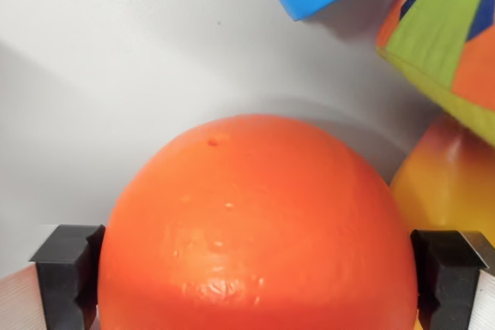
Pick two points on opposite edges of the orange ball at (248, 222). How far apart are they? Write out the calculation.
True size ≈ 6.2 cm
Edges: (110, 222), (401, 222)
Size in pixels = 401 − 110 = 291 px
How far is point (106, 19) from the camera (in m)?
0.12
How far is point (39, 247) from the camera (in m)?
0.09
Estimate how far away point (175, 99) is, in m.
0.13
